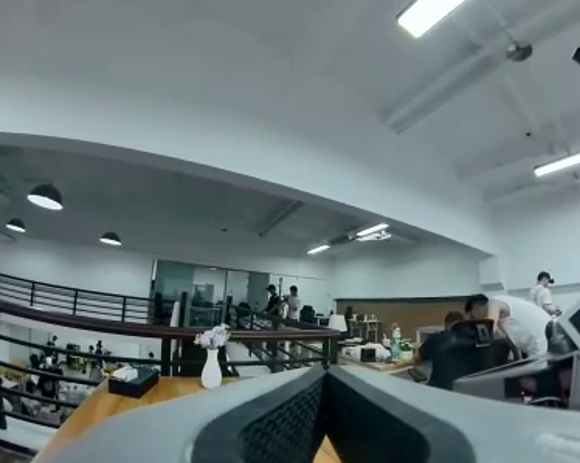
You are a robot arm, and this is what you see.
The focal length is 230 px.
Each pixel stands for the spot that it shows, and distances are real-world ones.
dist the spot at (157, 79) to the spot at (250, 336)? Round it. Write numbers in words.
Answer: two hundred twenty centimetres
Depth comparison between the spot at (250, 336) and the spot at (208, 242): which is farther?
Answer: the spot at (208, 242)
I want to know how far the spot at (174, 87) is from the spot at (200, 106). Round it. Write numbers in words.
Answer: thirty centimetres
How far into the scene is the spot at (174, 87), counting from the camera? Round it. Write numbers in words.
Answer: one hundred seventy-nine centimetres
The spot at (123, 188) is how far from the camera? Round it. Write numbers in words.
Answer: five hundred thirteen centimetres
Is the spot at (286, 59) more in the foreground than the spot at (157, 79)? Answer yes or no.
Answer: no
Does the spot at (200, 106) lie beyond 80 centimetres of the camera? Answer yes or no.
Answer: yes
